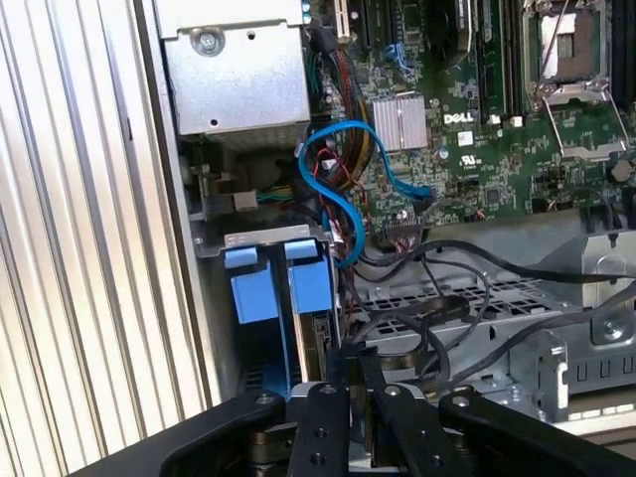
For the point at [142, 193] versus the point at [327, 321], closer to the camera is the point at [327, 321].
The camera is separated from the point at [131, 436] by 36.8 cm.
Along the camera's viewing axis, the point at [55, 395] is 35.6 cm out.
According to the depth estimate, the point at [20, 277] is 34.0 cm from the camera.
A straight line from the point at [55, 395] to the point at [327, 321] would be 29.6 cm long.
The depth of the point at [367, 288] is 36.8 cm.
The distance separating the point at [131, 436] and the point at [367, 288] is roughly 26.2 cm.
